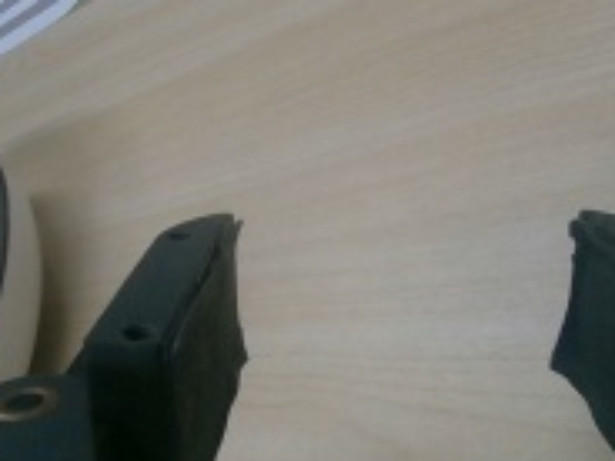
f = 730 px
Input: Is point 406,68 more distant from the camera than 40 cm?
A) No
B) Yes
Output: A
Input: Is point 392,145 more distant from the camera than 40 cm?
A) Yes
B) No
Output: B
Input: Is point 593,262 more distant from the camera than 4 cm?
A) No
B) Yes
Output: B
